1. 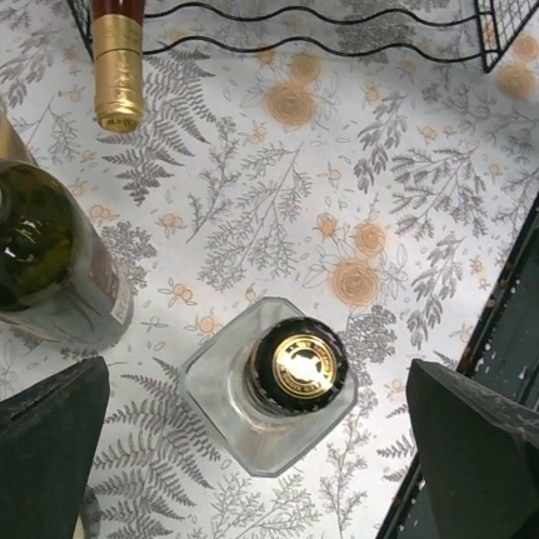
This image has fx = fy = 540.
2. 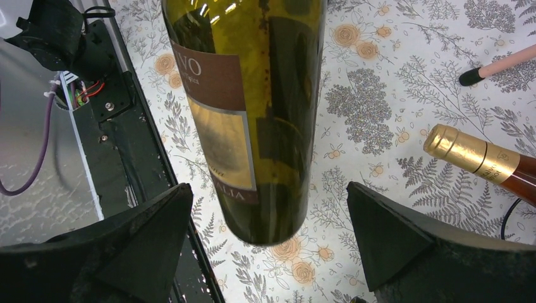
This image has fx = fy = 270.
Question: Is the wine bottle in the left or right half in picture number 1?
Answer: left

